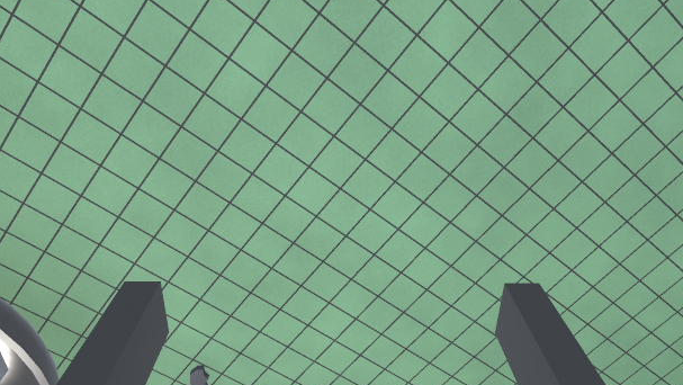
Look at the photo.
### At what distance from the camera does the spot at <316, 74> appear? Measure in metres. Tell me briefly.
Somewhere near 0.164 metres.

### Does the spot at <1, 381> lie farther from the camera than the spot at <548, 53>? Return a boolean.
True

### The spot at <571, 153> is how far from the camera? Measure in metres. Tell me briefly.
Estimated at 0.184 metres.

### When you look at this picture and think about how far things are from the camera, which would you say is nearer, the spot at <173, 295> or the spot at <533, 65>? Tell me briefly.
The spot at <533, 65>, by the look of it.

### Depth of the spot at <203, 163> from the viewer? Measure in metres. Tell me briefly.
Around 0.175 metres.

